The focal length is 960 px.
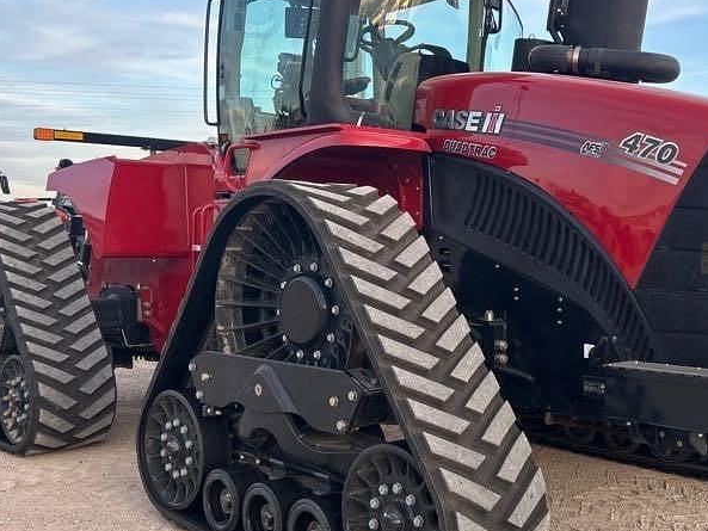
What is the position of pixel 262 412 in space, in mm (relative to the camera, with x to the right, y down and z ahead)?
(-405, 653, 4324)

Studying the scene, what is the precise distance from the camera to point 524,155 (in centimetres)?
412

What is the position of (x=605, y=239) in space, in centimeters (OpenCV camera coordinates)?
(103, -11, 385)

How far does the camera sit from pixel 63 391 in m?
6.20

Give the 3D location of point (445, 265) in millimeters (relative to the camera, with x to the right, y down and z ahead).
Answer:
(436, -1, 4504)

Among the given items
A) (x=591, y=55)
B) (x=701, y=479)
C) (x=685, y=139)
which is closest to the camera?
(x=685, y=139)

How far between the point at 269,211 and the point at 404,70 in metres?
1.06

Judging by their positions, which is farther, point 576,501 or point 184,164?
point 184,164

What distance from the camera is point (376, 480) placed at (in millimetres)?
3758

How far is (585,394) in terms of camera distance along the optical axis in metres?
4.03

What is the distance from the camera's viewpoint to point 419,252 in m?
3.98

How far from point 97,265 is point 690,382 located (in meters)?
4.54

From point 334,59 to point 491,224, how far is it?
3.84 ft

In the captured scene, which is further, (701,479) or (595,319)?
(701,479)

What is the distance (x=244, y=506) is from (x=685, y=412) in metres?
2.00

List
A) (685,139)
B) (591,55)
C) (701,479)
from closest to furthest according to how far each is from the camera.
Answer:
(685,139)
(591,55)
(701,479)

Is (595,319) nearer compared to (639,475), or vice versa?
(595,319)

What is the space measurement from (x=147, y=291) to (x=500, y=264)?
10.8 ft

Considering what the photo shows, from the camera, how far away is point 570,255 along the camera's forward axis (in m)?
4.01

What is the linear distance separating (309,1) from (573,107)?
1.74 meters

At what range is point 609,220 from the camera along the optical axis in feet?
12.6

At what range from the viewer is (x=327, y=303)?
408 cm

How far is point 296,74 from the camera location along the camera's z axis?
520 centimetres
